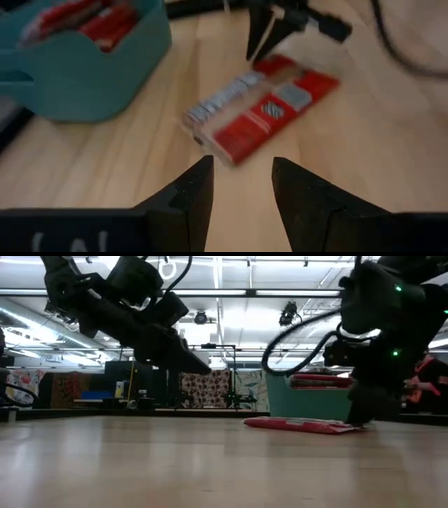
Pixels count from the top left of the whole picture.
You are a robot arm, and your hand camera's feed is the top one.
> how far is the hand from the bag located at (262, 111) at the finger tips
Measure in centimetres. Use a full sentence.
The distance separating the bag located at (262, 111) from the fingertips is 15 centimeters.
